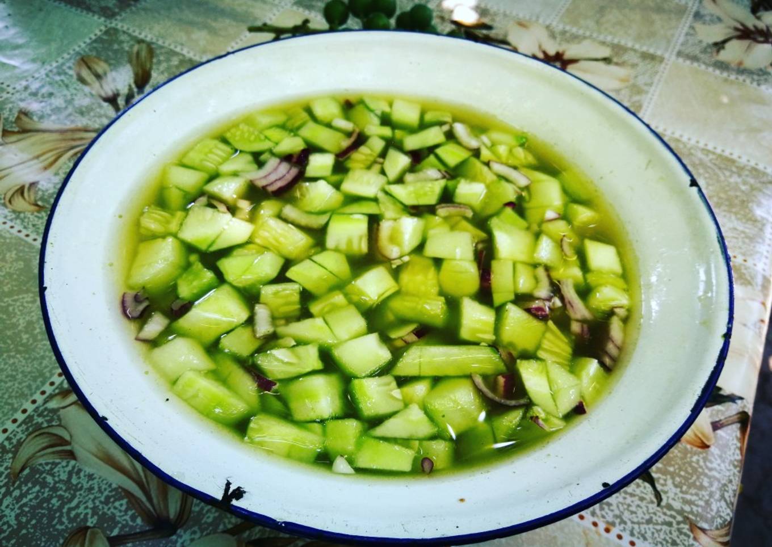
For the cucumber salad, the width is 20 cm.
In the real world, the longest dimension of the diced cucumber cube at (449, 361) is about 4 cm.
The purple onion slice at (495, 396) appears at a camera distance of 25 cm.
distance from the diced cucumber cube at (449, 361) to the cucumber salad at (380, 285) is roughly 4 cm
